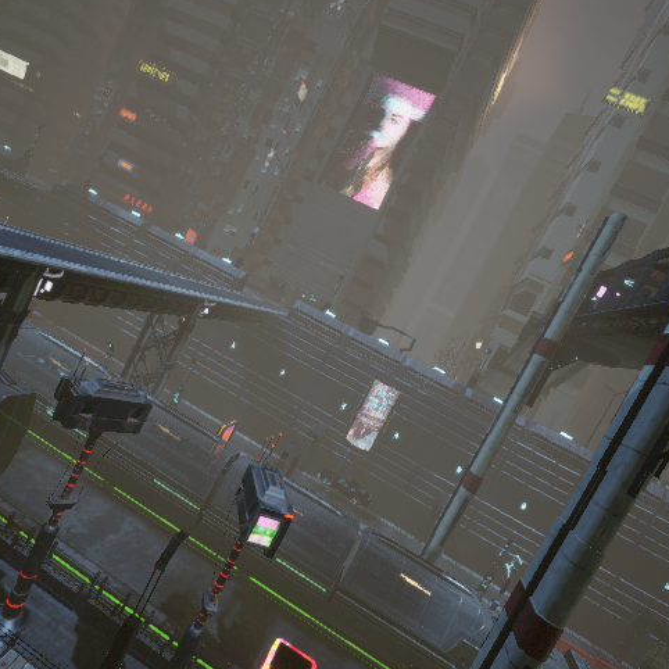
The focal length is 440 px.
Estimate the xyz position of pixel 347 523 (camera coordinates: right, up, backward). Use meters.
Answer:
(1.03, -15.43, -36.10)

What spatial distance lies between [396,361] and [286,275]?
19.8 metres

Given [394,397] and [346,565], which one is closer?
[346,565]

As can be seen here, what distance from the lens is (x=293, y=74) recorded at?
5591 cm

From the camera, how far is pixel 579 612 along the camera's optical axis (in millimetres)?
37809

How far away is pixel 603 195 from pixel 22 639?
6485cm

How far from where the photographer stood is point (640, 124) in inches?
2159

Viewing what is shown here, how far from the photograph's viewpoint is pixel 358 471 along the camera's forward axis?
40960mm

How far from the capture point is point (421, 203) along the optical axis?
5862 cm

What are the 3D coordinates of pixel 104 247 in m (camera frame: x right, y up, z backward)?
(-24.08, 9.07, -45.91)

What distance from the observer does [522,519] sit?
3871cm

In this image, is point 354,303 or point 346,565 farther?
point 354,303

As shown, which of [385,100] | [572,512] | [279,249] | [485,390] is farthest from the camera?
[385,100]

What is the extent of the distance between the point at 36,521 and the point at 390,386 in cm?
2692

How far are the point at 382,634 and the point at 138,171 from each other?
5633 centimetres

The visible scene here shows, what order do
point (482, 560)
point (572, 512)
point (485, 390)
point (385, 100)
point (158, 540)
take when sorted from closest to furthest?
point (572, 512)
point (158, 540)
point (482, 560)
point (485, 390)
point (385, 100)

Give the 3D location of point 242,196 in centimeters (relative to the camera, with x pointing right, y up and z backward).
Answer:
(-1191, 1770, -5679)

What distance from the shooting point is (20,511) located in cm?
2102

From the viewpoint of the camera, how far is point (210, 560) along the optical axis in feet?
83.9

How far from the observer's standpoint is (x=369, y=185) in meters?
71.6

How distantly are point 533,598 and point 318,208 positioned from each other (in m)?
47.0

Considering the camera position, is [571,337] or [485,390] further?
[485,390]

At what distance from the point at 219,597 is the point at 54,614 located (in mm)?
8629
